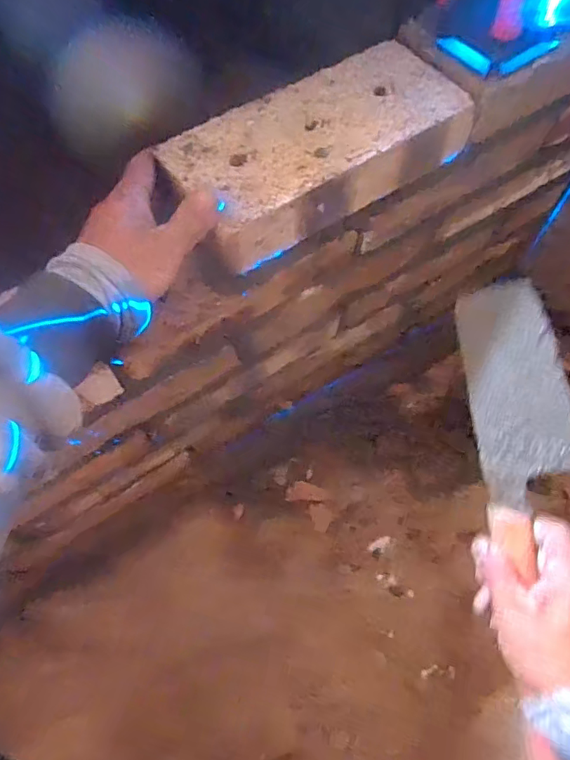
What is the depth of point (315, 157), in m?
0.37
